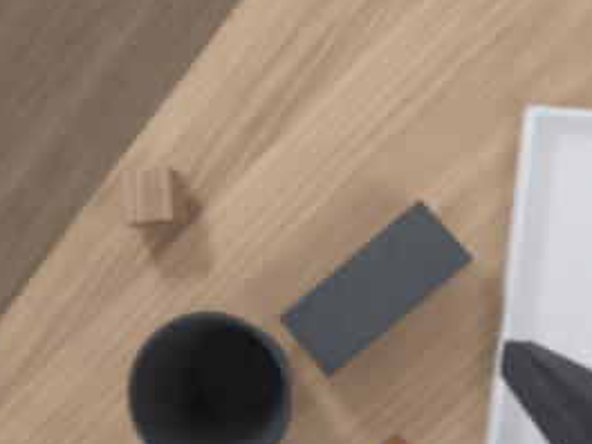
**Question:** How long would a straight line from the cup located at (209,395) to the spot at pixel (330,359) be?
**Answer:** about 8.2 cm

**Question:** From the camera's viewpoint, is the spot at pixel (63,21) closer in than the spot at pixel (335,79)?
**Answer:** no

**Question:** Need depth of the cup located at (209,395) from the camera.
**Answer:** about 43.5 cm

